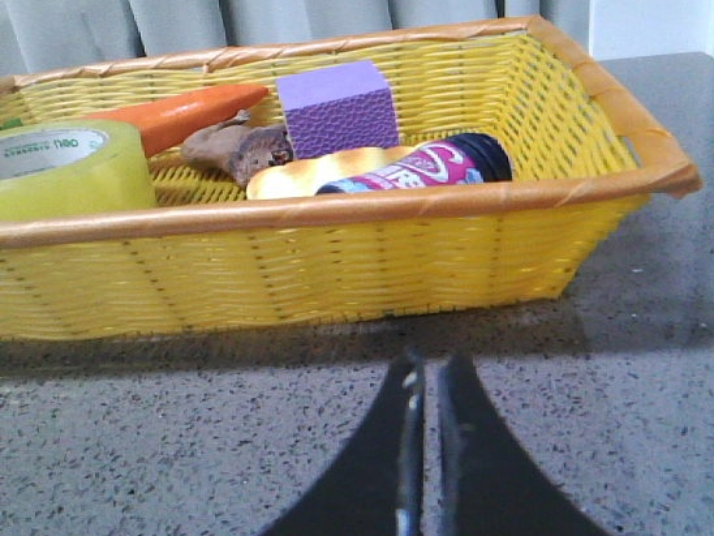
**Question:** If the carrot @ (166, 120) rolls and bumps the purple block @ (340, 104), does the purple block @ (340, 104) get pushed left or right as the camera sees it?
**Answer:** Right

**Question:** Is less or more of the carrot @ (166, 120) found on the photo's left half than on its right half?
**Answer:** More

**Question:** After turning the image a quarter turn counterclockwise, would the purple block @ (340, 104) sit below or above the tape @ (76, 166)?
**Answer:** Above

**Question:** As seen from the camera, a string stretched from the tape @ (76, 166) to the gripper would run in which direction, right or left?
**Answer:** Right

